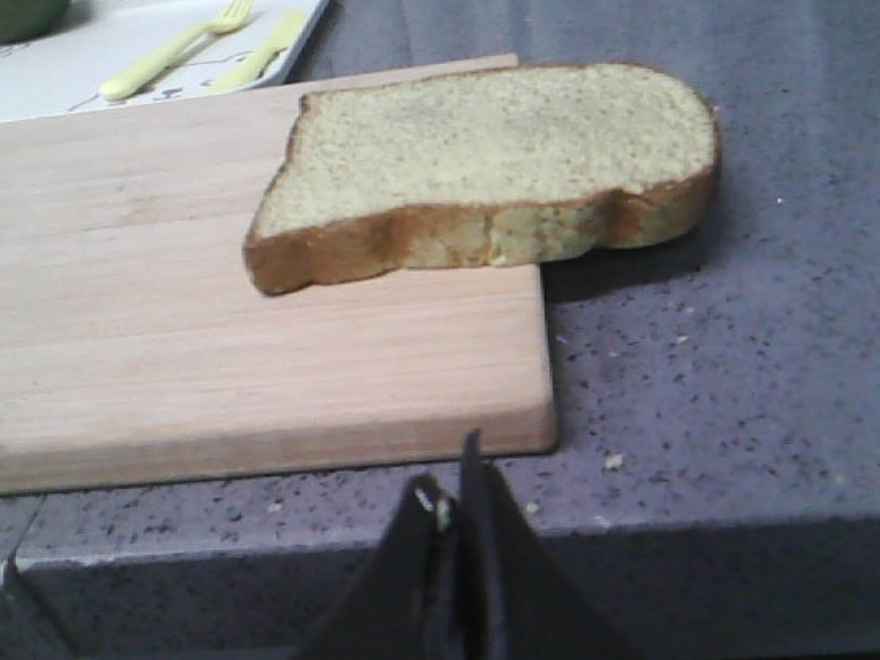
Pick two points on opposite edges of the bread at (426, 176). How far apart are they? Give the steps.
Real size ≈ 13.9 cm
Edge pixels: (265, 196), (718, 141)
Size in the image = √((718 − 265)² + (196 − 141)²) = 456 px
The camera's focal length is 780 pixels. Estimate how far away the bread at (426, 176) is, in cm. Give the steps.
Distance from the camera = focal length × real size / size in the image = 780 × 13.9 / 456 = 23.8 cm
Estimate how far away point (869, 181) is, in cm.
26.1
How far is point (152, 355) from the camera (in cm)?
21.4
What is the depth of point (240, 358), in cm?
20.7
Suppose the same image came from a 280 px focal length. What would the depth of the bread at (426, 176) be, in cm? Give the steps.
Distance from the camera = focal length × real size / size in the image = 280 × 13.9 / 456 = 8.5 cm
